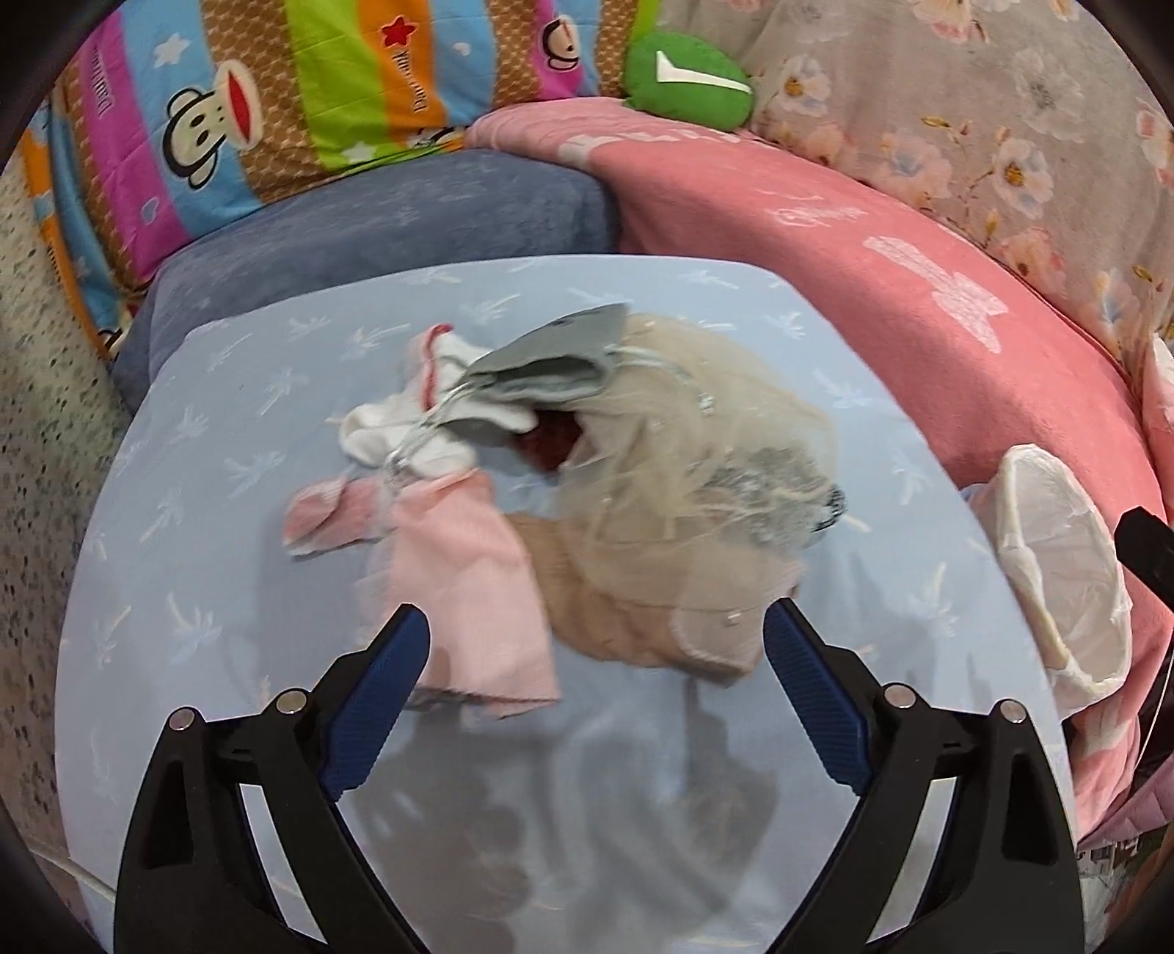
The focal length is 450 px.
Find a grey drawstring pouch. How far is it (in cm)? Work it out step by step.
Pixel: (560, 362)
Endpoints: (475, 389), (620, 341)
Apparent size = sqrt((620 - 475)**2 + (389 - 341)**2) = 153 px
Actual size ~ 7.0 cm
Distance = focal length * actual size / apparent size = 450 * 7.0 / 153 = 20.6 cm
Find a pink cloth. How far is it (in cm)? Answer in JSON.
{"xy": [450, 558], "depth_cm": 15.9}
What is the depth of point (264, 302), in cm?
36.7
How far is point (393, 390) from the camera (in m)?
0.27
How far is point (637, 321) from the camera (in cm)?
23.7
